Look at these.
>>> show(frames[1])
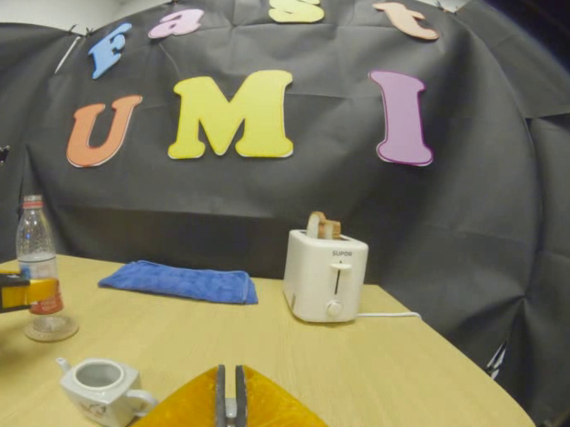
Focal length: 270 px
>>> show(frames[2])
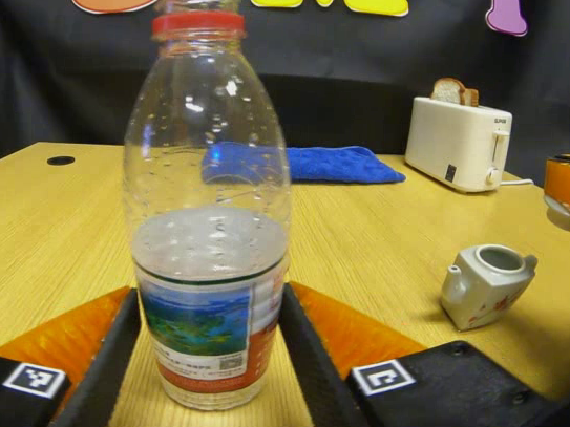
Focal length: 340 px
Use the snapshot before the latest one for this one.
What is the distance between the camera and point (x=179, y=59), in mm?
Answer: 728 millimetres
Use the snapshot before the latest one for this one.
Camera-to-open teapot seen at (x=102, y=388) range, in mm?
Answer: 114 millimetres
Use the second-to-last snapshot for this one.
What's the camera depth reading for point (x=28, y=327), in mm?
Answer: 223 millimetres
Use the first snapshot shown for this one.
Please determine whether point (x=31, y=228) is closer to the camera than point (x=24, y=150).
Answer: yes
